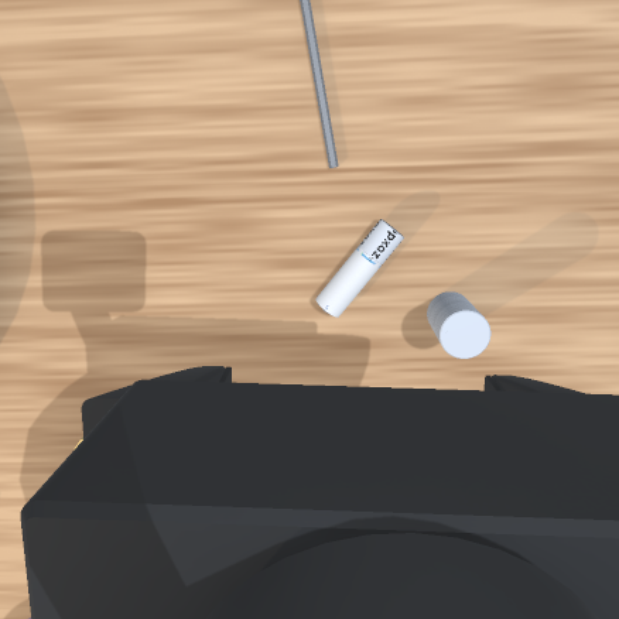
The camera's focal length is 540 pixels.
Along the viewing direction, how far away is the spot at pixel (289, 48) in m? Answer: I'd say 0.236m.
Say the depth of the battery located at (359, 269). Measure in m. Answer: It's roughly 0.247m from the lens.
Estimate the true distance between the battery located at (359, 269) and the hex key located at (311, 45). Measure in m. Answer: The distance is about 0.102m.
